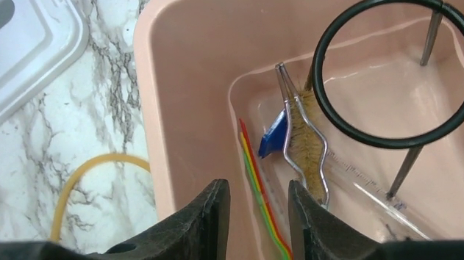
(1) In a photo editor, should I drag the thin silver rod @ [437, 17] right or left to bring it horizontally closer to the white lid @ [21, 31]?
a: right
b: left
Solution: b
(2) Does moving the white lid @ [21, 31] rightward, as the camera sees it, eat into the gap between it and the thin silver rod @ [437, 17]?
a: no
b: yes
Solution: b
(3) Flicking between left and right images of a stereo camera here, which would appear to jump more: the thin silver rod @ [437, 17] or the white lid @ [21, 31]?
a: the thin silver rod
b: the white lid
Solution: a
